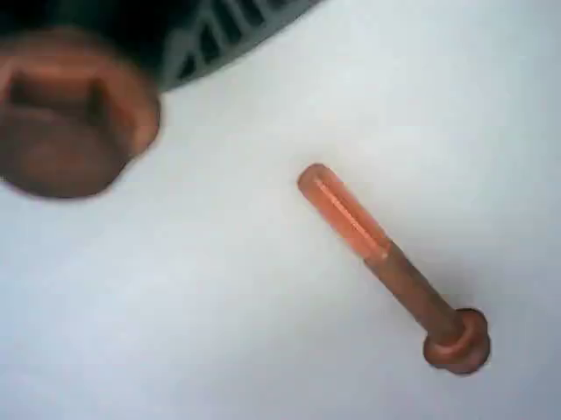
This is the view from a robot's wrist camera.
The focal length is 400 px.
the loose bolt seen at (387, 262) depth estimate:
12.1 centimeters.
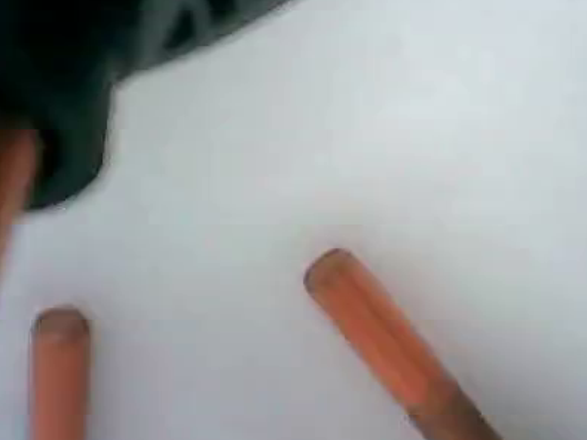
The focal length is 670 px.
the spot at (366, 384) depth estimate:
13.0 centimeters.
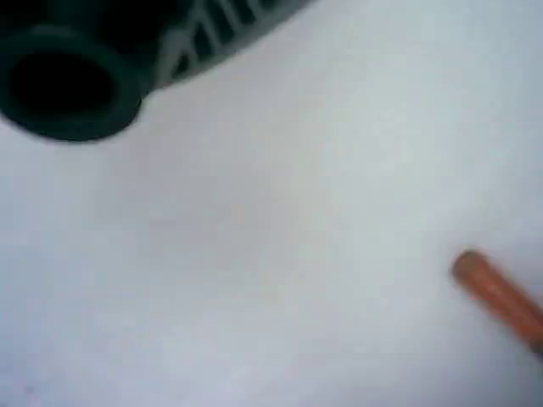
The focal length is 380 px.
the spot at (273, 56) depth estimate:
8.8 centimeters.
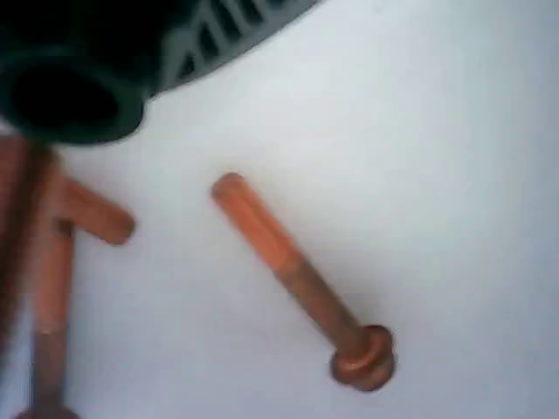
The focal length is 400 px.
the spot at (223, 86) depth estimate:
10.9 centimeters.
